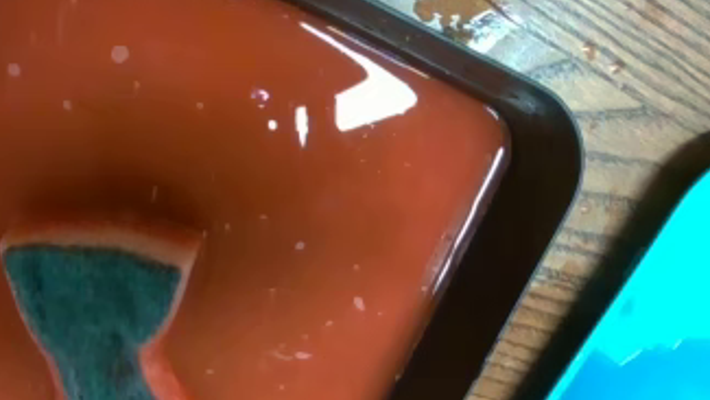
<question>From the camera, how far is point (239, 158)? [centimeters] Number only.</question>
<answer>22.1</answer>
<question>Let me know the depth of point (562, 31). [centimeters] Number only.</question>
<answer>23.6</answer>
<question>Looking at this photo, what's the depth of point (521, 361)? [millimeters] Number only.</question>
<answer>260</answer>
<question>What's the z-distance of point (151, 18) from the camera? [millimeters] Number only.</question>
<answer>207</answer>
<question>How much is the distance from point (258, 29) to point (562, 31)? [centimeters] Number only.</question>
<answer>9.8</answer>
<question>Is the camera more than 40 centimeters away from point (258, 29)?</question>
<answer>No</answer>
